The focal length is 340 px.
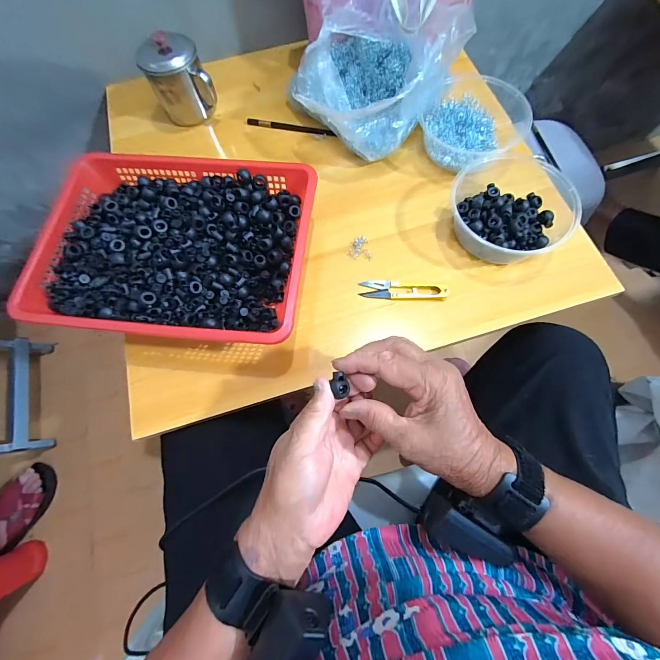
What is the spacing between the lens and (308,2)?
49.0 cm

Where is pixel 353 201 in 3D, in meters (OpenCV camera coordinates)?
(0.033, -0.179, 0.468)

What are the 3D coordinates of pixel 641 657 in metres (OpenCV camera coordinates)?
(0.162, 0.170, 0.172)

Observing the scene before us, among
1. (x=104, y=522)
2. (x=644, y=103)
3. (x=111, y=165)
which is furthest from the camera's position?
(x=644, y=103)

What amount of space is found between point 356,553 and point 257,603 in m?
0.118

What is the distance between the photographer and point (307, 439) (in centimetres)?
25.3

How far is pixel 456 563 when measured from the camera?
10.77 inches

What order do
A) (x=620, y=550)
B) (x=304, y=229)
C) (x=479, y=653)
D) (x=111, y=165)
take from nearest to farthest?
(x=479, y=653), (x=620, y=550), (x=304, y=229), (x=111, y=165)

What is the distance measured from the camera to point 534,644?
0.604 ft

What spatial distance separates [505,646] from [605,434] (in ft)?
0.935

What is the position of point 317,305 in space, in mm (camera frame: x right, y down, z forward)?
(-15, -31, 418)

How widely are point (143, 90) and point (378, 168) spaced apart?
1.326 feet

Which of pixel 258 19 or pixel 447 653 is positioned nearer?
pixel 447 653

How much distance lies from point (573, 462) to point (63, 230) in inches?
24.70

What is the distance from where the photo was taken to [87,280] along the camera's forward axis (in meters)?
0.372

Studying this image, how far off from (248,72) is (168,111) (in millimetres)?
155

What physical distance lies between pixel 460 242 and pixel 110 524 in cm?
97.8

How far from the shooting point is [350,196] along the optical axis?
18.54 inches

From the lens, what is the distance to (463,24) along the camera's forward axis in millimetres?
356

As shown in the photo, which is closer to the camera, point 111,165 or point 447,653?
point 447,653

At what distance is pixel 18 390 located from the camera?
32.84 inches

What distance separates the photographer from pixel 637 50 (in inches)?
30.18

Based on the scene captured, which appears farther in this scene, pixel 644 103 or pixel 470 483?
pixel 644 103
